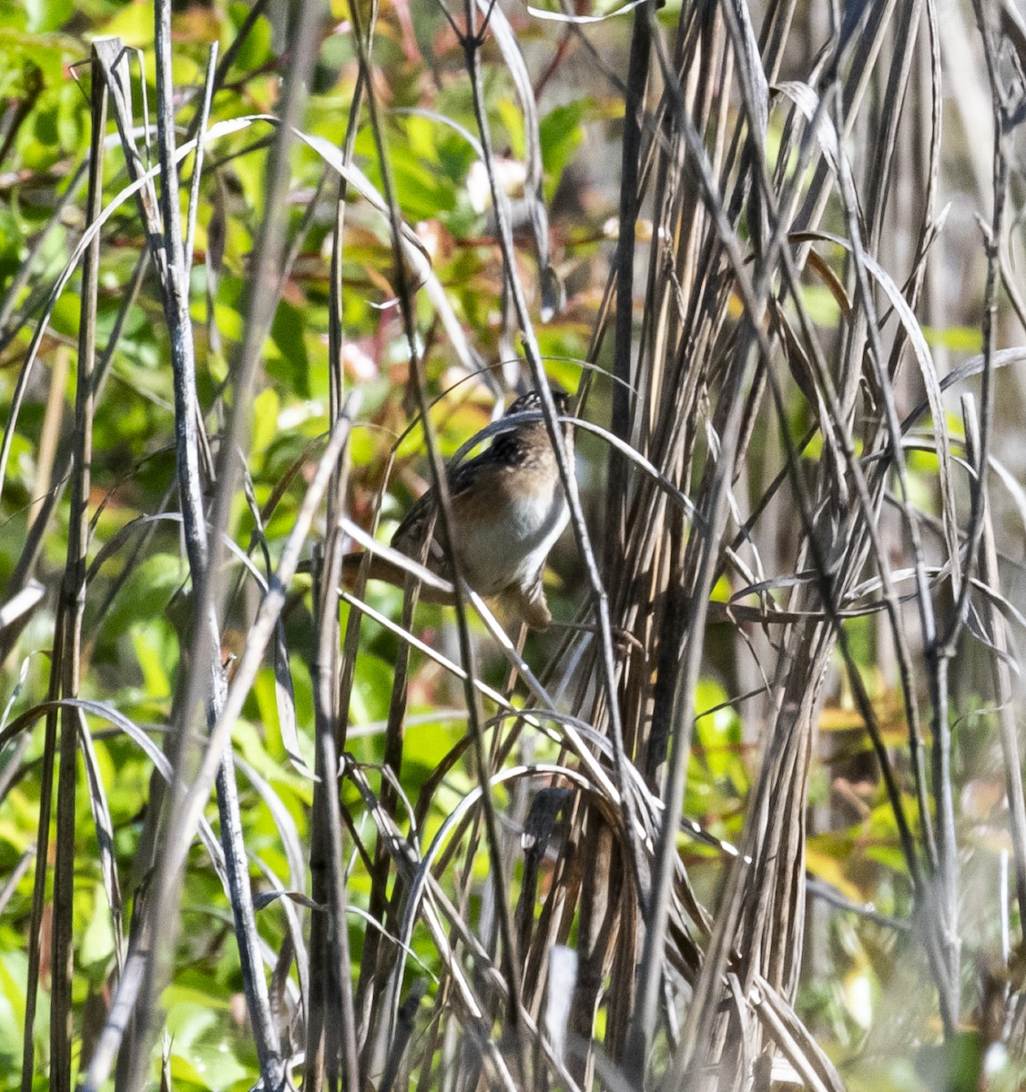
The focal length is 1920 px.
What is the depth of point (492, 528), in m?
0.626
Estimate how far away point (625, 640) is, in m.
0.461
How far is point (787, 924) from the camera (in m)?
0.455
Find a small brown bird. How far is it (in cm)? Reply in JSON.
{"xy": [492, 519], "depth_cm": 62.6}
